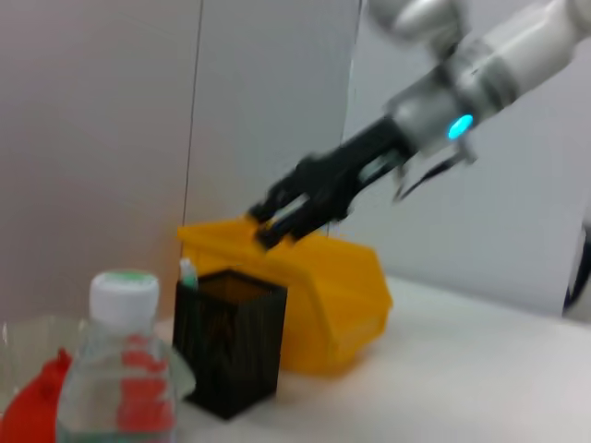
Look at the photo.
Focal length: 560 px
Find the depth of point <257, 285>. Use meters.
0.527 meters
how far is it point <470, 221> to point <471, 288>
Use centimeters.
11.5 centimeters
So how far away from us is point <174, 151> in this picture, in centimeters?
63.4 centimeters
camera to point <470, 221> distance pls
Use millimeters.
939 millimeters
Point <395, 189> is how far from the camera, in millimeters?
985 millimeters
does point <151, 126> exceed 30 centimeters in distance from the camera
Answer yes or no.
yes
